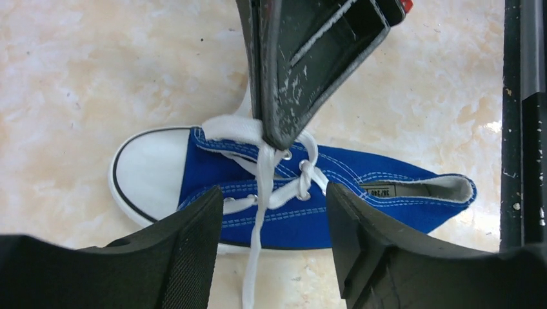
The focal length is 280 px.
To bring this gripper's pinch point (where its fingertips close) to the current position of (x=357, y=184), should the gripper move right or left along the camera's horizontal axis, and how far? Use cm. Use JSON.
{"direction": "right", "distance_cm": 5.5}

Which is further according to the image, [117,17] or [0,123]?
[117,17]

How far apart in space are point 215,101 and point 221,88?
0.015m

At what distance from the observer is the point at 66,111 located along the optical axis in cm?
23.4

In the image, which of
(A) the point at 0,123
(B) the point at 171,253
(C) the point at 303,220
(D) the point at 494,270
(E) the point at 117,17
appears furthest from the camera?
(E) the point at 117,17

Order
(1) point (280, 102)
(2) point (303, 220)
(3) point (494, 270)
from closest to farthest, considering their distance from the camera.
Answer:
(3) point (494, 270)
(1) point (280, 102)
(2) point (303, 220)

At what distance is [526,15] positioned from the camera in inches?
14.02

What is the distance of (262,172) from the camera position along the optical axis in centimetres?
12.7

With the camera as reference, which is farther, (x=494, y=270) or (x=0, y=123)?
(x=0, y=123)

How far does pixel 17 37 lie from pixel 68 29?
1.59 inches

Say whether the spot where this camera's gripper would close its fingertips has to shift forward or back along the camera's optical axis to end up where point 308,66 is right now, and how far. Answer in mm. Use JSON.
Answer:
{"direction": "back", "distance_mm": 24}

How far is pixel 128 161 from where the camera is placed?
0.189 metres

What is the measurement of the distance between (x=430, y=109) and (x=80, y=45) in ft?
1.137

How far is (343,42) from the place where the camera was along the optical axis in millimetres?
137

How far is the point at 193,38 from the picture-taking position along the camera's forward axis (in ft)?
0.894

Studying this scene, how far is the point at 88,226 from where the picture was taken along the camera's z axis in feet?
0.693

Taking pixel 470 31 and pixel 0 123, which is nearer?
pixel 0 123

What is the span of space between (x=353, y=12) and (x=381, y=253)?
11.2 centimetres

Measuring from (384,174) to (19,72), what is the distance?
312 millimetres

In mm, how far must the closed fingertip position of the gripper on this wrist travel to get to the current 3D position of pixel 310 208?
49

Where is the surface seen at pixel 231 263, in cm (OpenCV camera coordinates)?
(-3.7, 8.6, 21.8)

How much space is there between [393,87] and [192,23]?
215 millimetres

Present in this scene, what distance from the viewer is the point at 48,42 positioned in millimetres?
250

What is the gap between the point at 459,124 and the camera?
288mm

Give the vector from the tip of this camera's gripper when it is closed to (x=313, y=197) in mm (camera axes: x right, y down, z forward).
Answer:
(23, 9, 34)

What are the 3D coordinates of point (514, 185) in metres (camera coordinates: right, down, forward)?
(0.254, 0.033, 0.296)

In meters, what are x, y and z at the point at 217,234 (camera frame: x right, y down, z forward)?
(-0.029, 0.037, 0.130)
